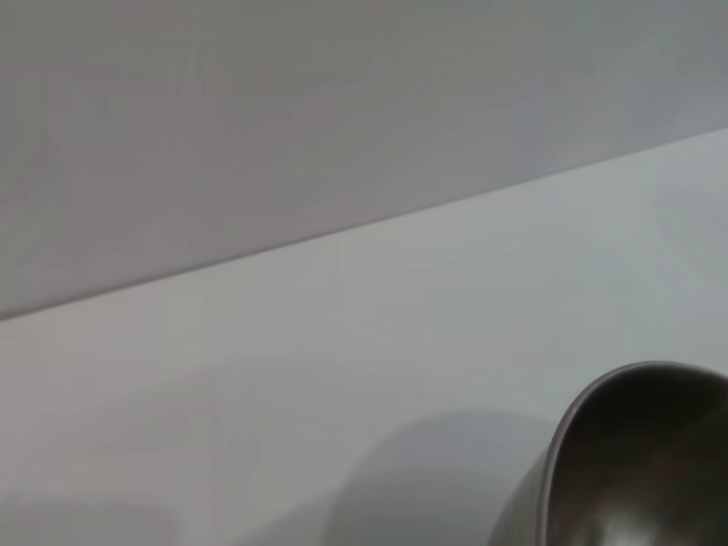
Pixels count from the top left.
**Question:** Less than 32 in from the camera: is that where the grey wall near <286, 114> is?
**Answer:** yep

**Question:** Quick one: depth of the spot at <102, 418> (inches)? Roughly is fine.
**Answer:** 13 in

**Question:** Distance of the spot at <148, 173> from the lens (inches)? Roughly is fine.
**Answer:** 13 in

**Question:** What's the depth to the spot at <672, 307> (inches)? Roughly is fine.
**Answer:** 19 in

**Question:** the spot at <59, 503> further from lens than the spot at <398, 92>
**Answer:** nope

**Question:** What depth would a depth sensor at the camera report for the spot at <299, 228> (inches)? Roughly is fine.
**Answer:** 17 in

**Question:** Find the distance between the spot at <327, 271> and the camera. Measure in inches. Roughly is fine.
**Answer:** 17 in

